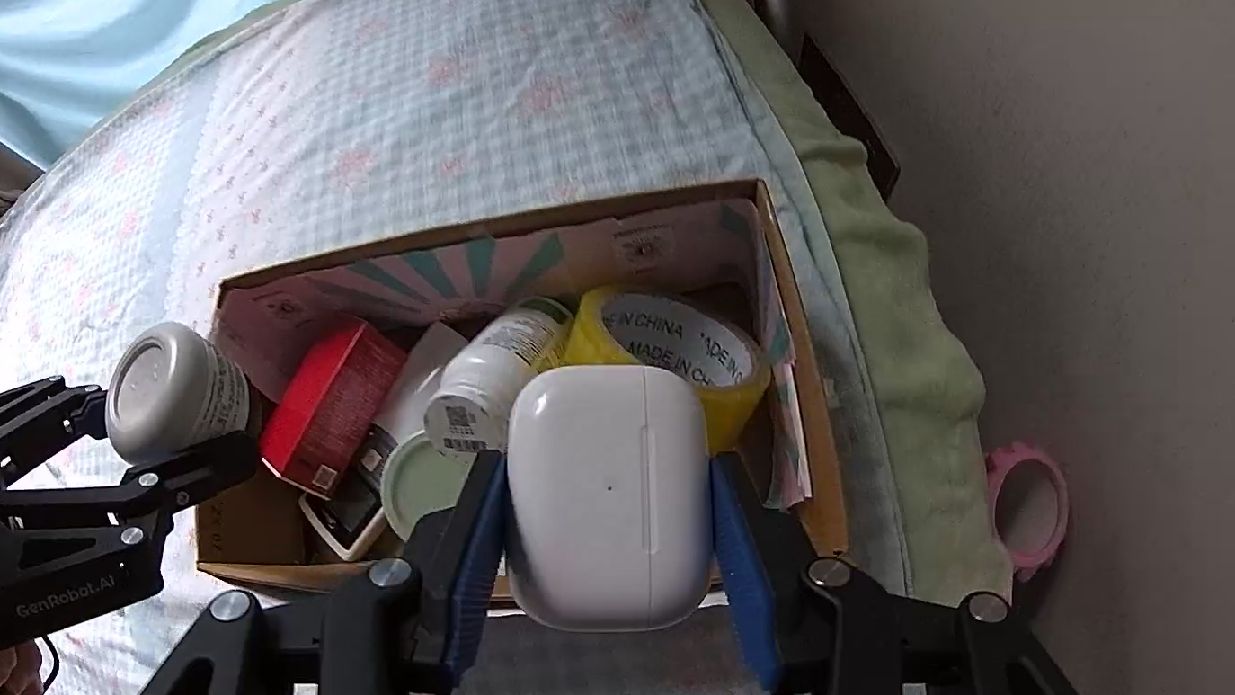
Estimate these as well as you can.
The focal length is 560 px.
1. How far should the jaws open to grab the white glossy earbud case?
4.0 cm.
2. the depth at the red rectangular carton?
27.5 cm.
3. distance camera the open brown cardboard box
20.5 cm.
